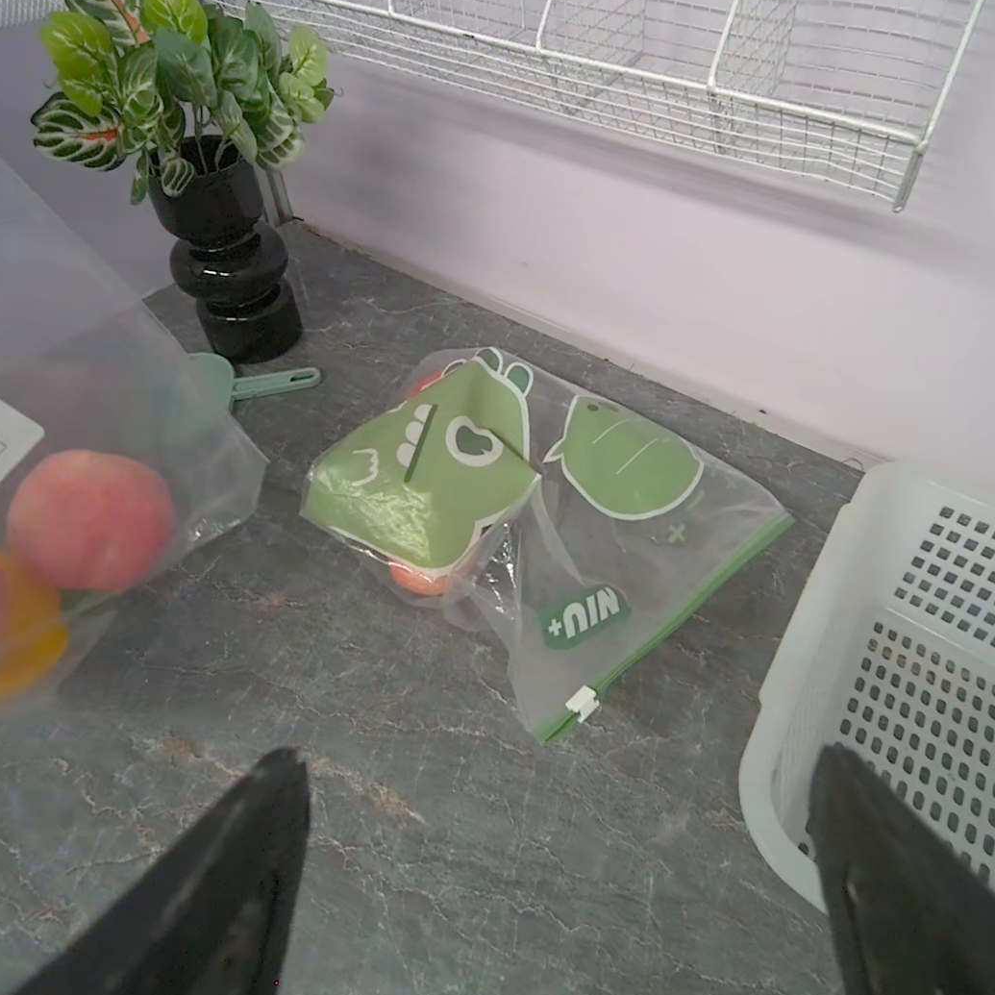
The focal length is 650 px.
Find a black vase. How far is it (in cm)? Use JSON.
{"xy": [232, 250], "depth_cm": 59.3}
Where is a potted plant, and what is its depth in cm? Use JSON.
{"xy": [186, 93], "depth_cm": 48.5}
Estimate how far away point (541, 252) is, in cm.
67.5
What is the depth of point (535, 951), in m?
0.34
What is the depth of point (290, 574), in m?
0.49
